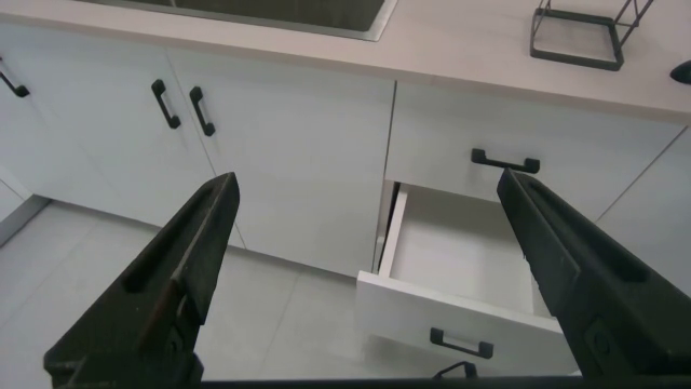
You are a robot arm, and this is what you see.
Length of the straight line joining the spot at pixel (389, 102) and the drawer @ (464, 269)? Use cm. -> ~41.3 cm
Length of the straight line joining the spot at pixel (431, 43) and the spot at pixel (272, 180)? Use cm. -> ~42.9 cm
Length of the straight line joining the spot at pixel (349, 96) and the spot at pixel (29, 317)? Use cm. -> ~119.6 cm
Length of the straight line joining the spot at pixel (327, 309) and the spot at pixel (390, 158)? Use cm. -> ~60.9 cm
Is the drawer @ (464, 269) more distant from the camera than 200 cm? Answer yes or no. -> no
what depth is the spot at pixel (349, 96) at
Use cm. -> ~56.6 cm
